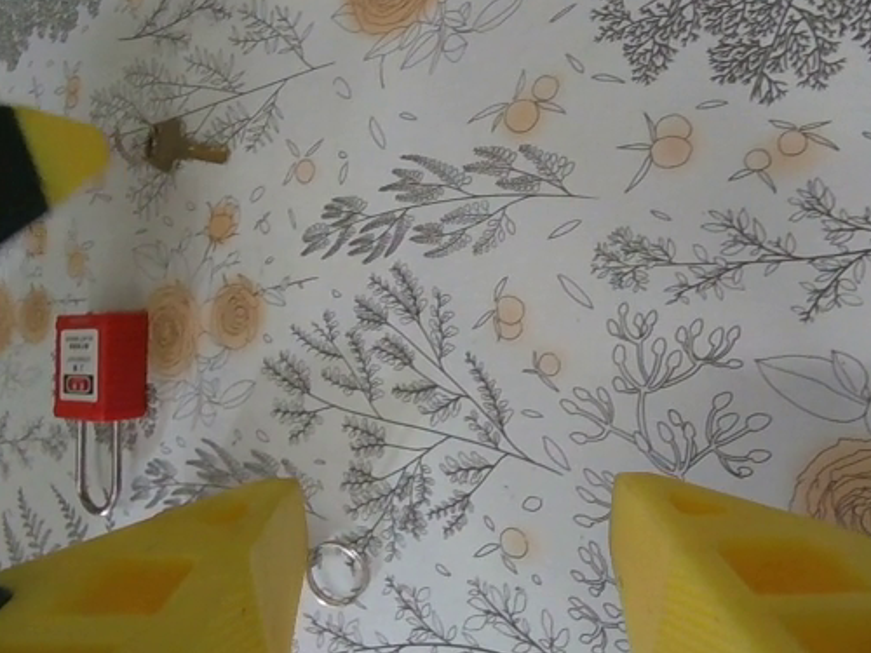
the white sticker at x=79, y=343 left-right relation to gripper - Left.
lateral move to align with the key at x=168, y=145 - Left 5 in.
